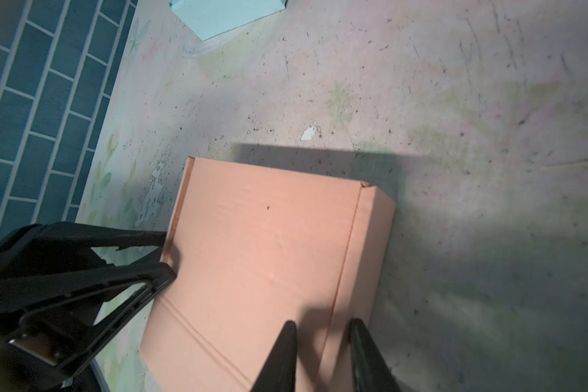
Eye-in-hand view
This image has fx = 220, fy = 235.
1.3 centimetres forward along the gripper axis — would that still leave it short of the orange box near <274, 247>?
1) No
2) Yes
=> 2) Yes
Tell me whether the orange box near <274, 247> is left or right of the end effector.
1) left
2) right
=> 1) left
Up or down in my own frame, to aim at the orange box near <274, 247>?
1) up
2) down
=> 1) up
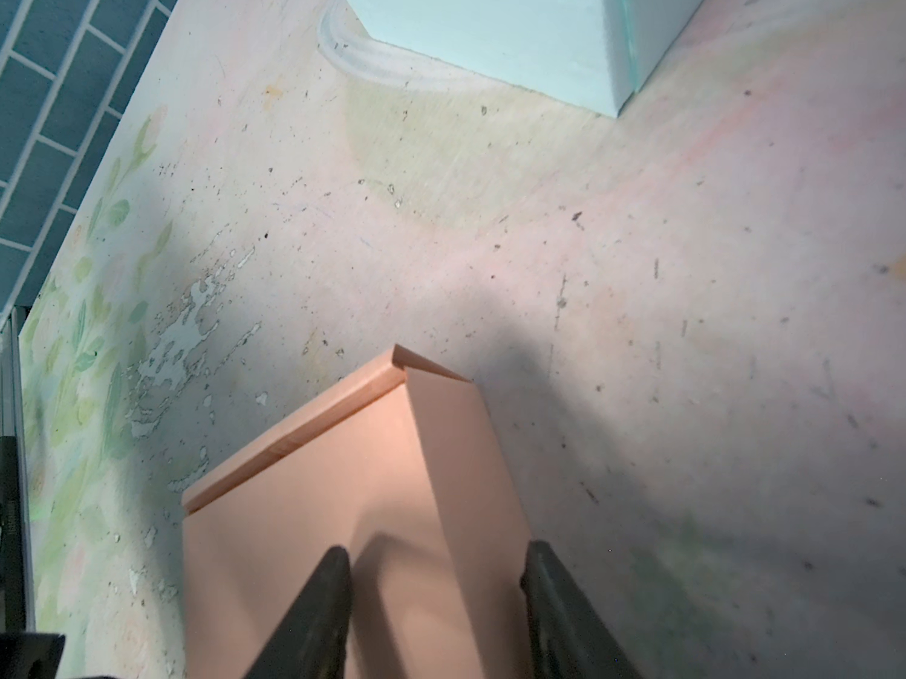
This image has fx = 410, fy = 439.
Tell me whether the orange box near <375, 473> is left or right of the end effector.
1) right
2) left
=> 2) left
Up or down in my own frame, to aim at the orange box near <375, 473>?
1) up
2) down
=> 1) up
